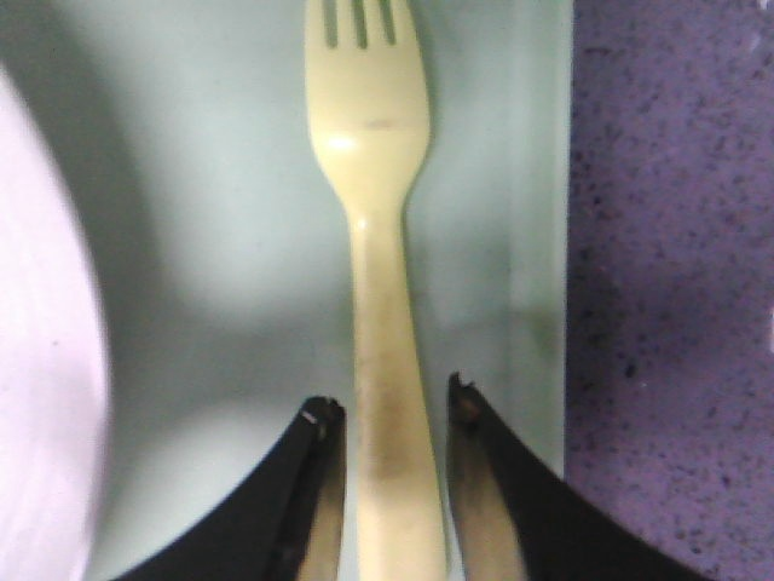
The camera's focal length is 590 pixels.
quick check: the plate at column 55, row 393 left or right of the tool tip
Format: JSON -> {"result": "left"}
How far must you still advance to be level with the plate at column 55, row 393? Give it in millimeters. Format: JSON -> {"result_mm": 6}
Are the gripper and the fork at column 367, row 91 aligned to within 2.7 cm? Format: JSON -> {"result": false}
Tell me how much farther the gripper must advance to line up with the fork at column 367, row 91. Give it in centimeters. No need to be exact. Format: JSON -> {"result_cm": 4}
